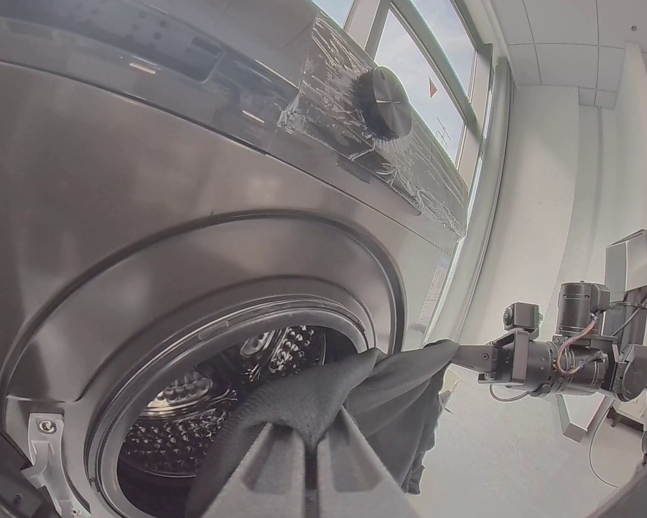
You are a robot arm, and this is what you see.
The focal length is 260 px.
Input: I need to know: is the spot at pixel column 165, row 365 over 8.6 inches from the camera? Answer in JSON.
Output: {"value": false}
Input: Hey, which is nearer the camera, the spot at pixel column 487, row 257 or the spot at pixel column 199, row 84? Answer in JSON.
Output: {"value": "spot at pixel column 199, row 84"}
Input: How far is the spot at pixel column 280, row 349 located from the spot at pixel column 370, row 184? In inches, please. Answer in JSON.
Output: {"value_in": 19.8}
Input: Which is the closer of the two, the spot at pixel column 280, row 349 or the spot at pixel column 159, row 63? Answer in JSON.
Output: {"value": "spot at pixel column 159, row 63"}
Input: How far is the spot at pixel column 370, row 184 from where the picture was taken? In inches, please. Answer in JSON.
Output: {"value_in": 8.2}
